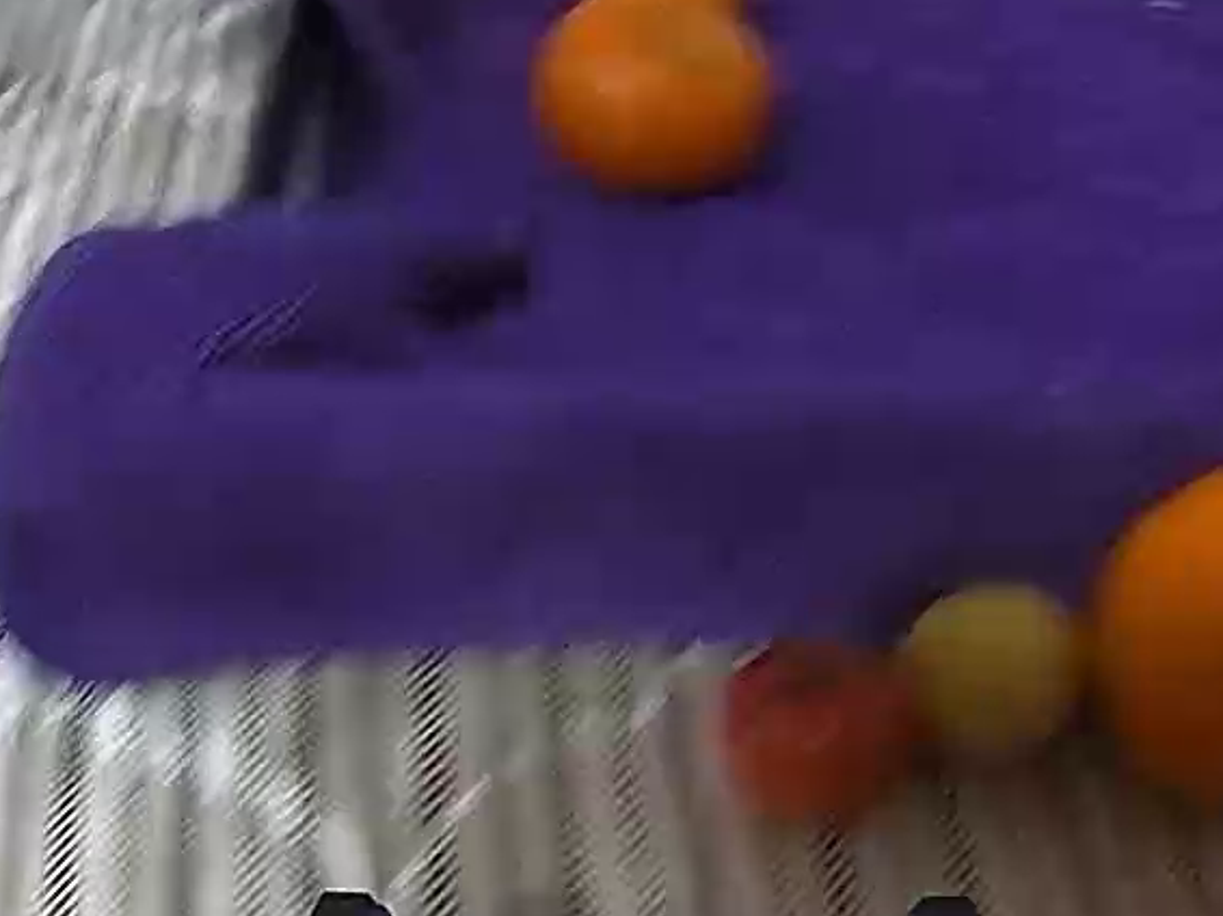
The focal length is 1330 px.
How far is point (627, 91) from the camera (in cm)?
20.6
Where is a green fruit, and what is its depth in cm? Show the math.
Location: (995, 664)
Endpoints: (969, 586), (1024, 752)
Size in pixels = sqrt((1024 - 969)**2 + (752 - 586)**2) = 175 px
True size ~ 2.1 cm
Depth = focal length * true size / size in pixels = 1330 * 2.1 / 175 = 16.0 cm
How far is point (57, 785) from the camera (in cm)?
15.6
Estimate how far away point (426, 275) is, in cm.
18.3
